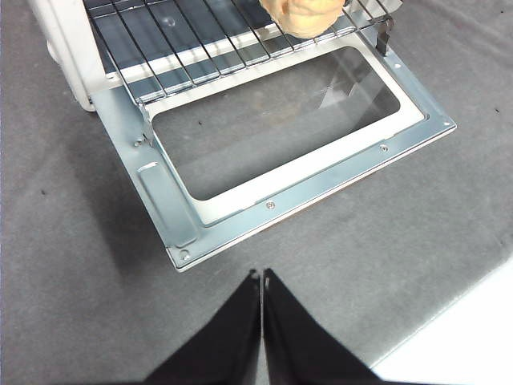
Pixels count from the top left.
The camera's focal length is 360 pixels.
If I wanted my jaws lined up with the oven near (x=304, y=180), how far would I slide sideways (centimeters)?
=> right by 3.4
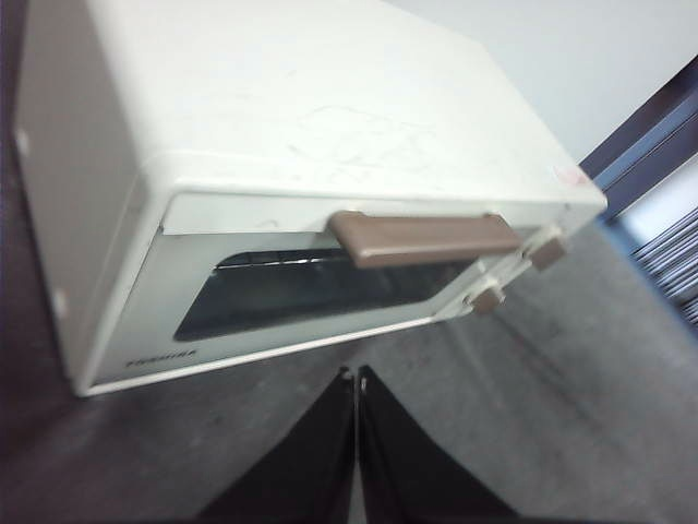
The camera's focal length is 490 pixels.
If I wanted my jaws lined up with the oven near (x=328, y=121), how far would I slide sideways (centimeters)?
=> left by 1.5
